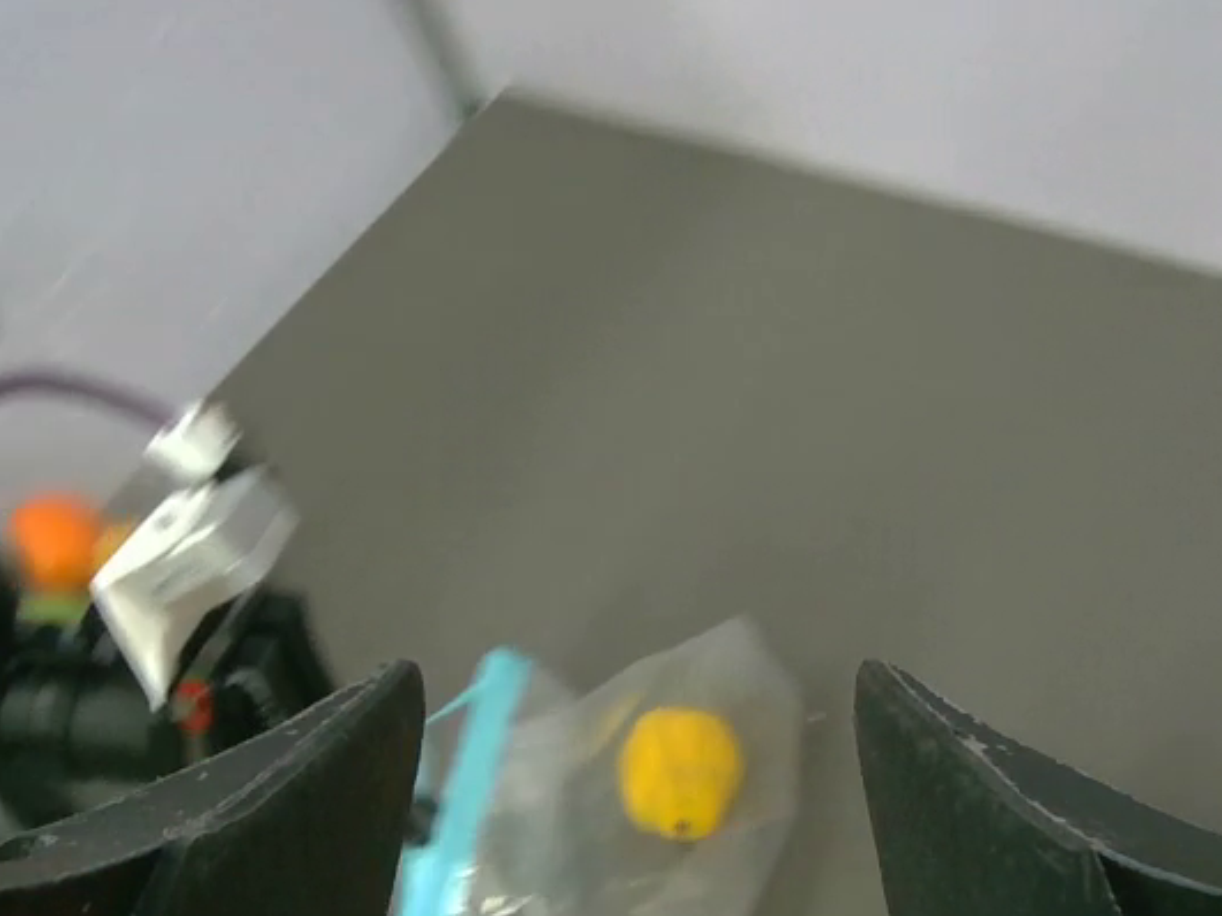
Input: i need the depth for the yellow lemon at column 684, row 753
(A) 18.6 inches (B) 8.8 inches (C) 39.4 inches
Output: A
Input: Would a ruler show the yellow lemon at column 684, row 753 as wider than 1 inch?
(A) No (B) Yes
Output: B
